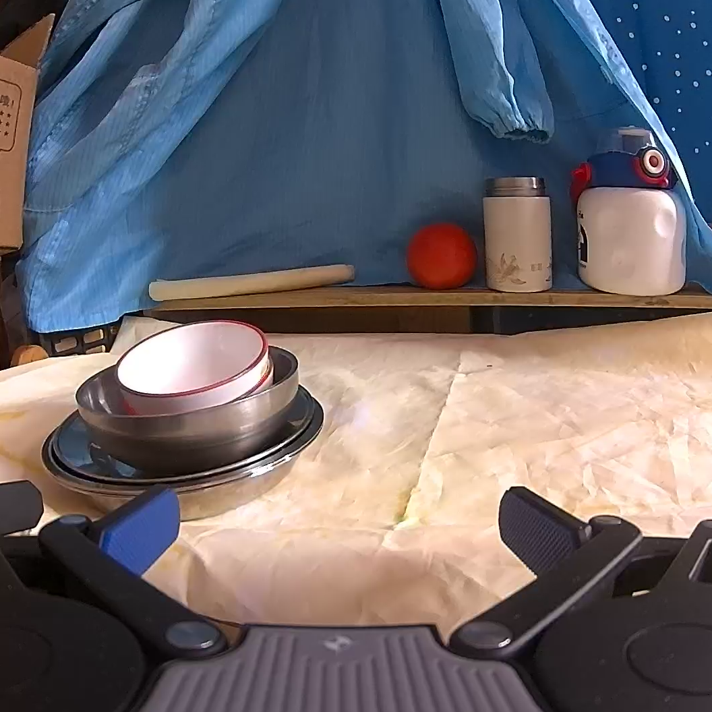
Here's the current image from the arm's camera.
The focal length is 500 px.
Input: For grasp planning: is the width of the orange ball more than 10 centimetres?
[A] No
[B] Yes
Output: A
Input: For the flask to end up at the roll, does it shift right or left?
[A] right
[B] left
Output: B
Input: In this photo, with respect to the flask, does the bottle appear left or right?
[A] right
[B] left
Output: A
